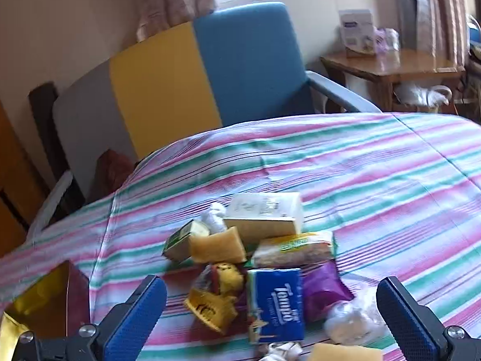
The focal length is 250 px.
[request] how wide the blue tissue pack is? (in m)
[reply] 0.054m
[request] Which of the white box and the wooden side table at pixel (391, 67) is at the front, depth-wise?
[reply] The white box
